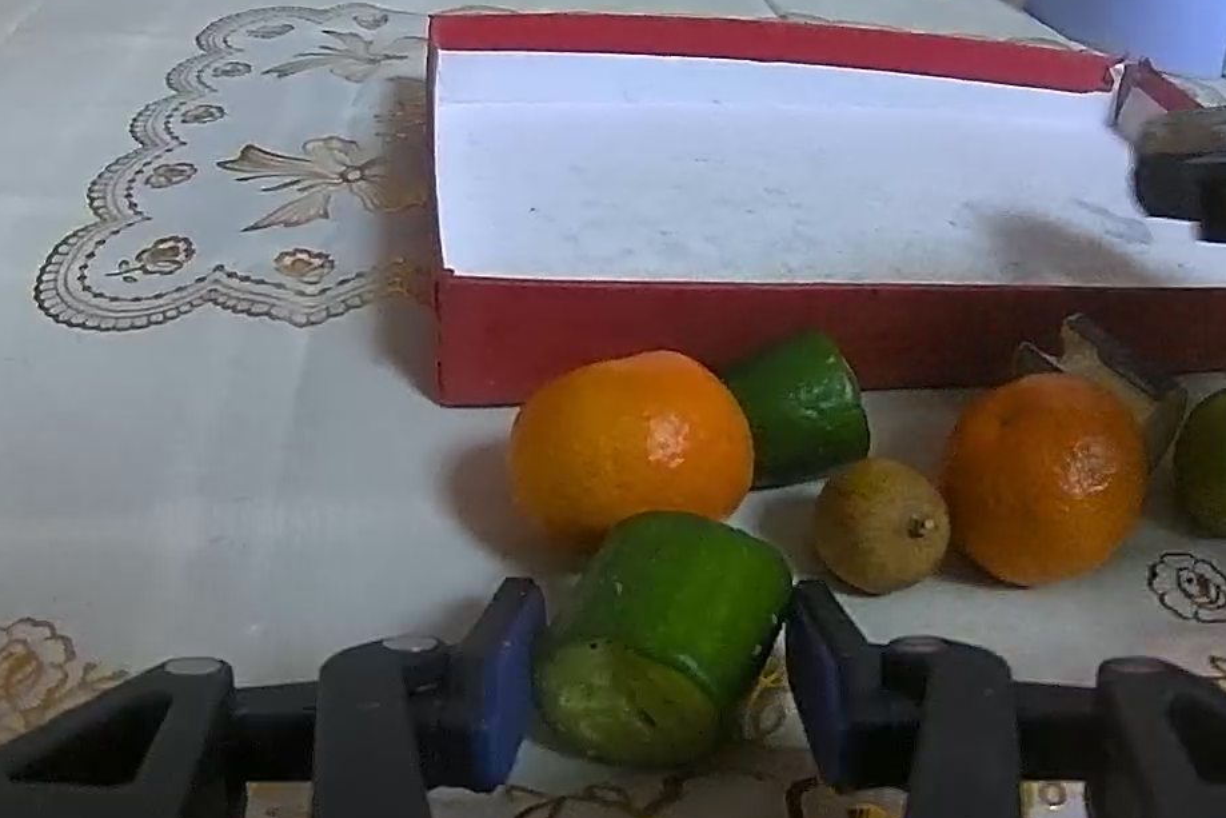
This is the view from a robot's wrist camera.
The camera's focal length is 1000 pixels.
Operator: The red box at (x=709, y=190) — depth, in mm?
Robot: 318
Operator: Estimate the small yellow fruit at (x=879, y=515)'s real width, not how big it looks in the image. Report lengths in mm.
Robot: 26
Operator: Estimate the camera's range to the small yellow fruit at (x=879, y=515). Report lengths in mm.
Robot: 180
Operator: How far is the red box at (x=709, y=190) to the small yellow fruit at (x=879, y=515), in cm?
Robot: 16.4
